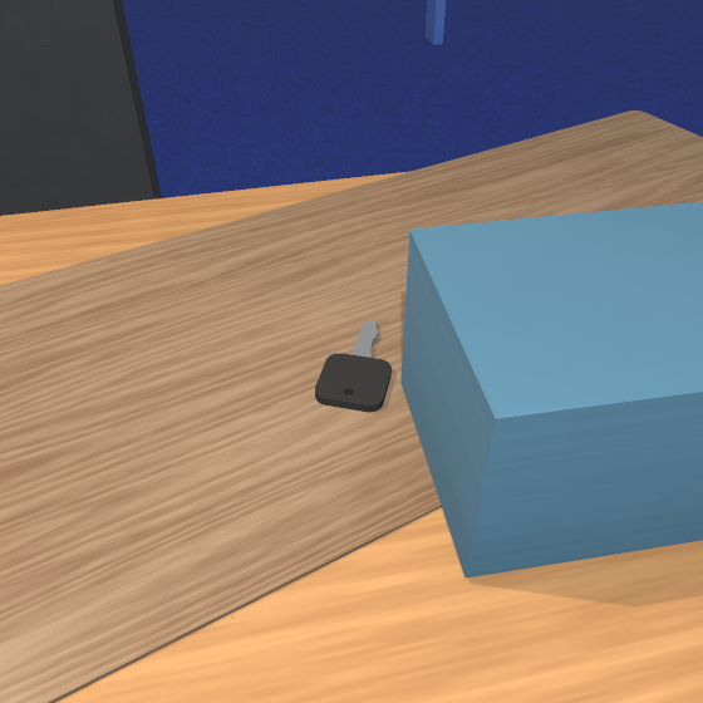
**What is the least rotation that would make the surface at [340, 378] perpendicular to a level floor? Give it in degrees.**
90

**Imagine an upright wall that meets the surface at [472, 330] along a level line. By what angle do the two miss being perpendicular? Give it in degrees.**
0

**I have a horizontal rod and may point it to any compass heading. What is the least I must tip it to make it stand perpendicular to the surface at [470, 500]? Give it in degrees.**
0

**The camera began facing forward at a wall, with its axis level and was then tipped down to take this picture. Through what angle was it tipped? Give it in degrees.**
41

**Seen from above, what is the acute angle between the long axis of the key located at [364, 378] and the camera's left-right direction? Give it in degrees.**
77

